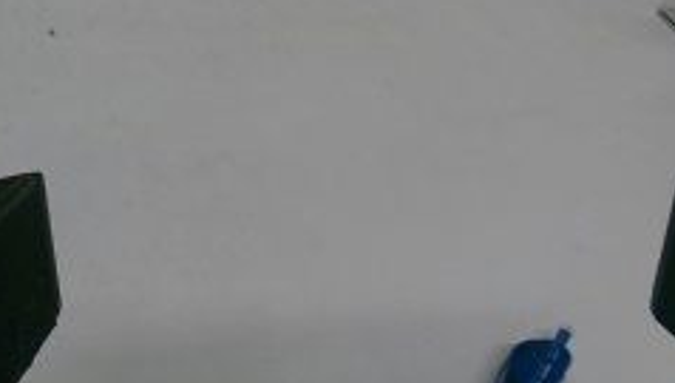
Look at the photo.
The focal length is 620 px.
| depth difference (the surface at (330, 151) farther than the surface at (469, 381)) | 5.4 centimetres |
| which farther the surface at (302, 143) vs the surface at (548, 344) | The surface at (302, 143) |
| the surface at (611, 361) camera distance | 19.3 centimetres |
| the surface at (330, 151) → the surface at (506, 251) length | 7.3 centimetres |
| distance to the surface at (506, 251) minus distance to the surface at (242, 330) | 4.2 centimetres |
